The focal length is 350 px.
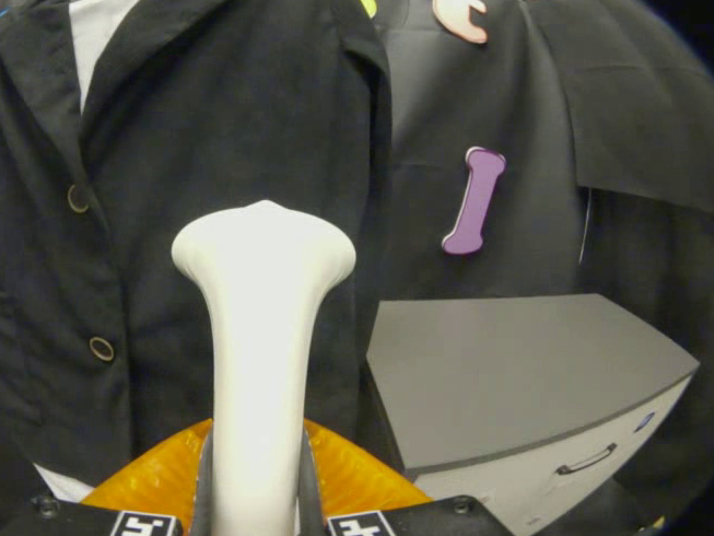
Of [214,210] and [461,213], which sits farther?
[461,213]

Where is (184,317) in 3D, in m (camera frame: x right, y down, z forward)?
(-0.116, 0.039, 0.217)

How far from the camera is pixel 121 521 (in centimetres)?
4.4

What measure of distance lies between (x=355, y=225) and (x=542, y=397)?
0.869 feet

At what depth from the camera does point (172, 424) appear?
0.232 metres

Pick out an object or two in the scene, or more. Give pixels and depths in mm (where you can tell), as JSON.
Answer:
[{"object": "black two-button suit jacket", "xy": [164, 190], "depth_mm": 204}, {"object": "drawer handle", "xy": [589, 462]}, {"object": "white shirt", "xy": [95, 32]}]

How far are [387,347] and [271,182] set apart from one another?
0.238m

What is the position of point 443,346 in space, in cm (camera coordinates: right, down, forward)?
(10.1, 9.7, 38.1)

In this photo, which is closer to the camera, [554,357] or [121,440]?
[121,440]

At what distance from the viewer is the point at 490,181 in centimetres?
82.1

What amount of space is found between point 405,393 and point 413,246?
55.3 cm

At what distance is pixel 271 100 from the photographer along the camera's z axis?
21.4 centimetres

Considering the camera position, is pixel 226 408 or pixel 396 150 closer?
pixel 226 408

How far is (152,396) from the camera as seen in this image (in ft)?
0.732

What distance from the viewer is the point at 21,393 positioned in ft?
0.612

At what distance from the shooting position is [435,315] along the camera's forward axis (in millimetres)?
455

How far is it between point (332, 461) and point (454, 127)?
0.817 m

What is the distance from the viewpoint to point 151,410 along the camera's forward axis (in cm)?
22.5
